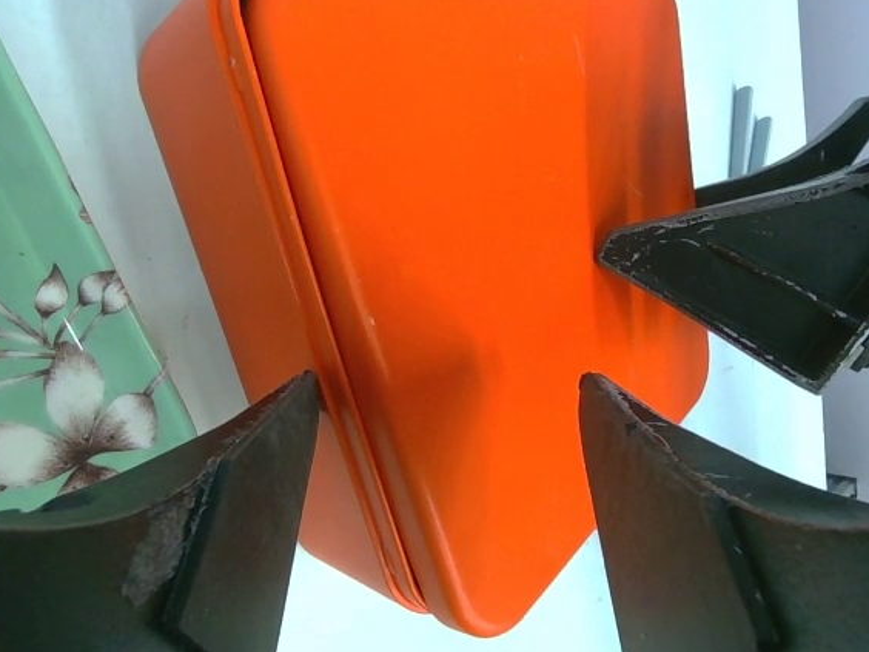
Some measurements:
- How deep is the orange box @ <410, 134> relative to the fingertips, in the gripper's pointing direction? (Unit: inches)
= 2
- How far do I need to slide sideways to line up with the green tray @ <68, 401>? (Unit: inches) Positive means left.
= +4
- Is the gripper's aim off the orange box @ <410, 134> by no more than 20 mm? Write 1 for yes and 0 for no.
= 0
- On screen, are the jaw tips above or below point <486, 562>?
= above
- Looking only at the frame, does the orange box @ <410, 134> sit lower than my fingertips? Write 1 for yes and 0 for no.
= 0
